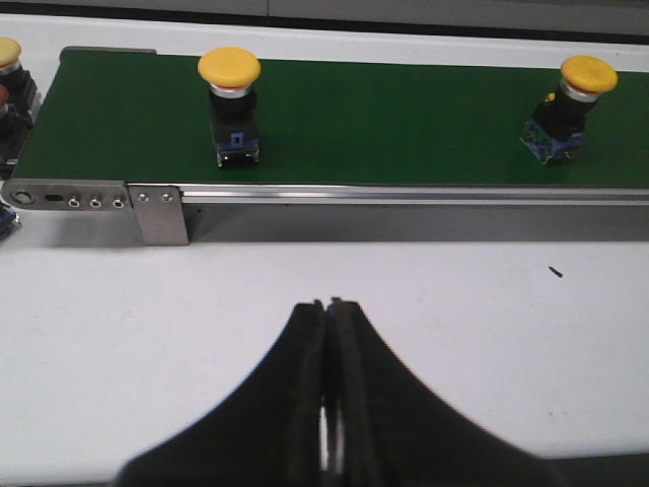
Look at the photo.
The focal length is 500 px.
Operator: Point (141, 271) is less than 20 centimeters from camera, true?
Options: Yes | No
Robot: No
Operator: between point (466, 294) and point (314, 458) which is further from camera
Options: point (466, 294) | point (314, 458)
Robot: point (466, 294)
Operator: Would you say point (476, 324) sits under 70 centimeters away from the camera?
Options: Yes | No
Robot: Yes
Operator: Distance, point (314, 458) to point (401, 32)?
Options: 40.8 centimeters | 94.2 centimeters | 62.0 centimeters | 26.9 centimeters
Robot: 62.0 centimeters
Operator: Quick one: how much further out is point (401, 32) than point (359, 175)?
Options: 25.7 centimeters | 51.0 centimeters | 12.9 centimeters
Robot: 25.7 centimeters
